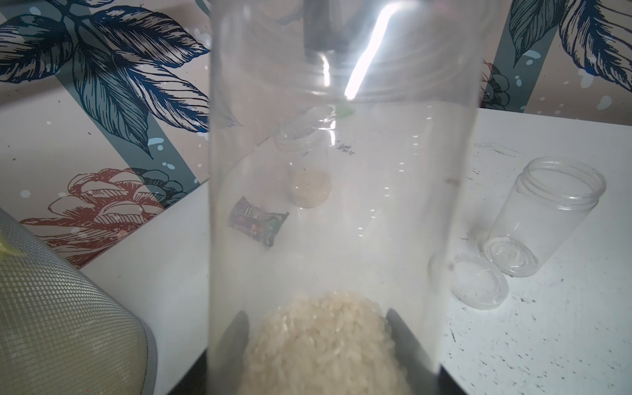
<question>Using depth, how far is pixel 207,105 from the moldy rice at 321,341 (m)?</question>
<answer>0.546</answer>
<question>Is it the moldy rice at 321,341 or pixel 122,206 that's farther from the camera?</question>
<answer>pixel 122,206</answer>
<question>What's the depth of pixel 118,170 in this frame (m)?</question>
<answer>0.418</answer>
